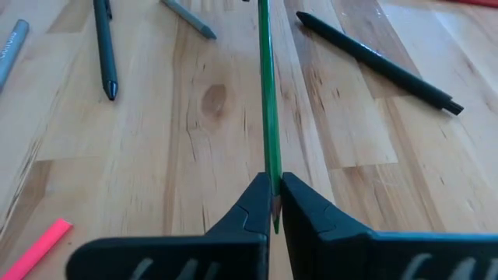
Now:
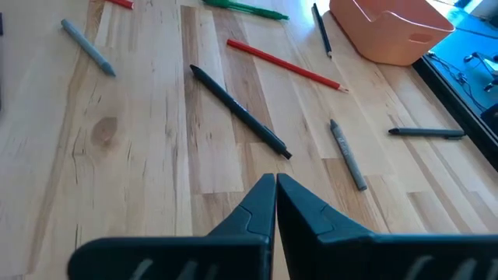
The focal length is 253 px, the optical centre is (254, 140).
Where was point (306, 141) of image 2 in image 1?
[476, 88]
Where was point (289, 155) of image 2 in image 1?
[458, 109]
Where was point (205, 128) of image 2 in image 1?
[328, 85]
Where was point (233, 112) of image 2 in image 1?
[360, 61]
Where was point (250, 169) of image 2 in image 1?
[401, 132]
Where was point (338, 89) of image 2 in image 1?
out of view
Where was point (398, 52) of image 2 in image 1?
out of view
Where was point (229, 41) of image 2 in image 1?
out of view
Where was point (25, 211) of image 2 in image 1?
[151, 192]
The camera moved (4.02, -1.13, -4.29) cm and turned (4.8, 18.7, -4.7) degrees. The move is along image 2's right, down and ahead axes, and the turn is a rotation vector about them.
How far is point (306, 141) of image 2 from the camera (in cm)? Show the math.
Match in image 1: (476, 88)
Lens distortion: small
Without the rotation = (476, 88) rotated by (-4.8, -18.7, 4.7) degrees = (360, 129)
Shift in x = 360 − 306 = 54 px
Pixels from centre = 360 − 254 = 106 px
Depth = (focal length × move right − pixels from centre × move ahead) / shift = (253 × 4.02 − 106 × (-4.29)) / 54 = (1017.06 − (-454.74)) / 54 = 1471.8 / 54 = 27.3 cm
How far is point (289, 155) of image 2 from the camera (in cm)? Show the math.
Match in image 1: (458, 109)
Lens distortion: small
Without the rotation = (458, 109) rotated by (-4.8, -18.7, 4.7) degrees = (347, 145)
Shift in x = 347 − 289 = 58 px
Pixels from centre = 347 − 254 = 93 px
Depth = (focal length × move right − pixels from centre × move ahead) / shift = (253 × 4.02 − 93 × (-4.29)) / 58 = (1017.06 − (-398.97)) / 58 = 1416.03 / 58 = 24.4 cm
